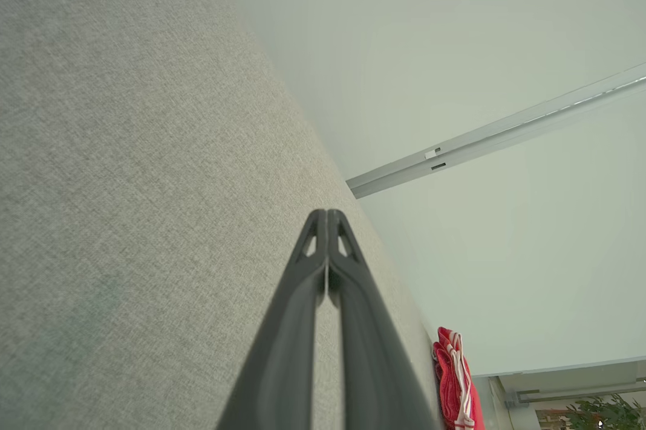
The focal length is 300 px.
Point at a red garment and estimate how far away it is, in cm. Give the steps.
Position in the image: (460, 400)
Opposite edges: (439, 383), (471, 376)
Size in pixels = √((471 - 439)² + (383 - 376)²) = 33 px
Actual size ≈ 5.4 cm
Depth = focal length × actual size / size in pixels = 300 × 5.4 / 33 = 49.1 cm
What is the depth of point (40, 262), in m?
0.115
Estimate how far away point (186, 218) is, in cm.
17.8
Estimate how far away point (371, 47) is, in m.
0.606
